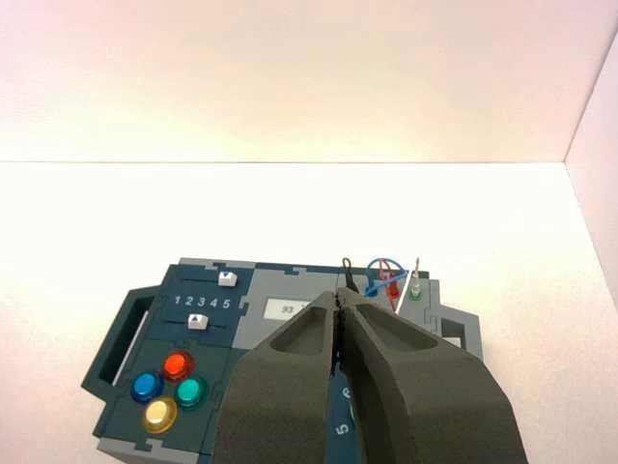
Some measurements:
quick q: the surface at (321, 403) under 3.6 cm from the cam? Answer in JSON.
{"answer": false}

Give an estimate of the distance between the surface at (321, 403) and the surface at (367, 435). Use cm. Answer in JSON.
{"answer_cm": 4.3}

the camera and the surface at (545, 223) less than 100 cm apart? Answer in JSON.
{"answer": true}

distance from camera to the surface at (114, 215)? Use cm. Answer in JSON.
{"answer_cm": 71.0}

